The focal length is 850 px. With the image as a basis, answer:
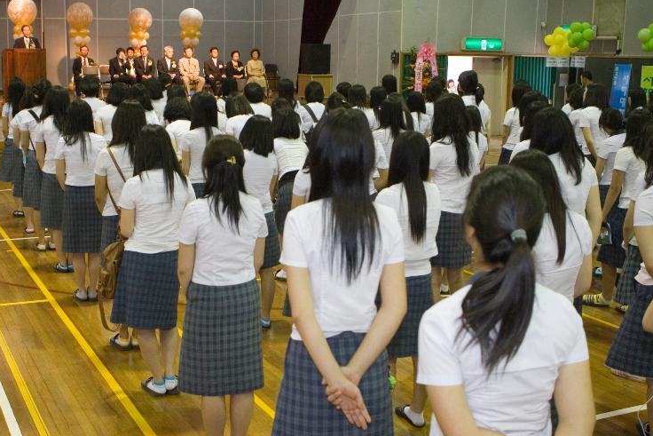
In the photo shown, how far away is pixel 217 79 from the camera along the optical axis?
54.0 feet

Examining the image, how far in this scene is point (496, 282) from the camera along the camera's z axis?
169cm

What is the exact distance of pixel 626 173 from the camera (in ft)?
17.0

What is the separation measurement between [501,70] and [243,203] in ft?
46.1

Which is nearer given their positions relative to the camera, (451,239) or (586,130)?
(451,239)

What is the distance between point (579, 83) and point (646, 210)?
9363 mm

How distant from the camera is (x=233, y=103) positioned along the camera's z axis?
6209 millimetres

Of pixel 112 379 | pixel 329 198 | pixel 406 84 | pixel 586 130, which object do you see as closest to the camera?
pixel 329 198

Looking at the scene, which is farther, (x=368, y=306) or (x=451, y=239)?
(x=451, y=239)

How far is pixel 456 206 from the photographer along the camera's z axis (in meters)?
4.97

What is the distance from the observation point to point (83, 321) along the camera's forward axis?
5456mm

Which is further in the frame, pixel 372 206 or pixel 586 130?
pixel 586 130

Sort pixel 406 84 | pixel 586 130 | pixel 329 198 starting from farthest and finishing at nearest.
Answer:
pixel 406 84 > pixel 586 130 > pixel 329 198

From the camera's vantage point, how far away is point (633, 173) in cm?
515

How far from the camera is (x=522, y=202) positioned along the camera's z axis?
1750mm

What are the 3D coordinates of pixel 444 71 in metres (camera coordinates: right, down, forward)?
(2.10, -2.62, 15.60)

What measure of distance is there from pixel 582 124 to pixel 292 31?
12.1 meters

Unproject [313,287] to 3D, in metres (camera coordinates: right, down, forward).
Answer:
(-0.04, 0.19, 2.32)

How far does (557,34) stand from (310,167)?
1379 centimetres

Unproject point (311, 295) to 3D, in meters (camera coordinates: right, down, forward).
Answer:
(-0.04, 0.21, 2.30)

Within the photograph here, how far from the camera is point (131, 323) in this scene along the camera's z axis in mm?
4020

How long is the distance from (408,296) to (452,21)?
504 inches

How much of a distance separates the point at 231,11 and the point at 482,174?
718 inches
